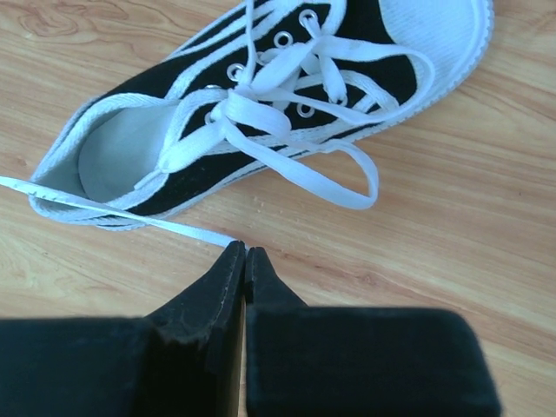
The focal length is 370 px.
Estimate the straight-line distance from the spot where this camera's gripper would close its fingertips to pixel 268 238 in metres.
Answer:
0.099

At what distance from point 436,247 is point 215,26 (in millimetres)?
179

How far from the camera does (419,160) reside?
0.730 feet

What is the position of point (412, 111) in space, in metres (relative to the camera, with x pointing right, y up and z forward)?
(0.067, 0.049, 0.190)

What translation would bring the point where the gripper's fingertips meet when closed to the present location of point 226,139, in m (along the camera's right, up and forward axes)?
(-0.011, 0.048, 0.018)

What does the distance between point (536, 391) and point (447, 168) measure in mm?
152

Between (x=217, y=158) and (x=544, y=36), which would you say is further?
(x=544, y=36)

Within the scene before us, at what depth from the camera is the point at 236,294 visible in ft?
0.321

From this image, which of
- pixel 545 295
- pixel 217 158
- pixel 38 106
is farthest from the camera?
pixel 38 106

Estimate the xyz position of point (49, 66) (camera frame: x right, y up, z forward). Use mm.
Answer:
(-159, 99, 249)

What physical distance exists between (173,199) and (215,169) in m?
0.029

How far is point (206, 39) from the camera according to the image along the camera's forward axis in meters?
0.181

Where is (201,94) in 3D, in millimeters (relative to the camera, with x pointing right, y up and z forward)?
(-35, 51, 166)

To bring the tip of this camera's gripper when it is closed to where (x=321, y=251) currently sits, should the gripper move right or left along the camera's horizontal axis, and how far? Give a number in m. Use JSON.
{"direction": "right", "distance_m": 0.041}

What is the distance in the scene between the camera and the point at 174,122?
0.164 m

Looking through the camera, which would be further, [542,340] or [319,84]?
[542,340]

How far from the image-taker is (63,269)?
280 millimetres

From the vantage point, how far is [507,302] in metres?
0.231

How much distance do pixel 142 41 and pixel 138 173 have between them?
8.8 centimetres

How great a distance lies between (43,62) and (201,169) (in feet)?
0.560

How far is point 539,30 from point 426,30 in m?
0.078

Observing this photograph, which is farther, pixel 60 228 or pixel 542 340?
pixel 60 228

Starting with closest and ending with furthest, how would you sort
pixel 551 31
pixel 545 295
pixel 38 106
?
1. pixel 551 31
2. pixel 545 295
3. pixel 38 106

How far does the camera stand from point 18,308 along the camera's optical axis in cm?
29.5

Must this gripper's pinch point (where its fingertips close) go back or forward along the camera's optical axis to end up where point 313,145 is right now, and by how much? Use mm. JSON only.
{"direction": "forward", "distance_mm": 25}

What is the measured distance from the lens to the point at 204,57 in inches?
6.73

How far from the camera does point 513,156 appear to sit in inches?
8.43
